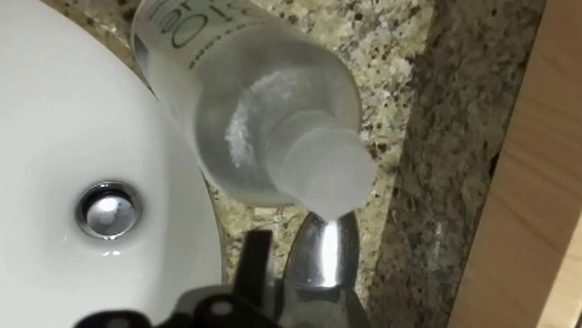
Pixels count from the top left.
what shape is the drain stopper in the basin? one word Round
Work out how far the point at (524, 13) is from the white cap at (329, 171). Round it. approximately 17 cm
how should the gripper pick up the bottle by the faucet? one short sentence Grip it gently around the body, keep it upright, and avoid bumping the faucet.
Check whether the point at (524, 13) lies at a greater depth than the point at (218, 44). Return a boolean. true
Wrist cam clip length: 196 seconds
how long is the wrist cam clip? 196 seconds
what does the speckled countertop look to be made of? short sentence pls It looks like polished granite or a similar stone.
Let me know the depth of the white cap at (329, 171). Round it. approximately 15 cm
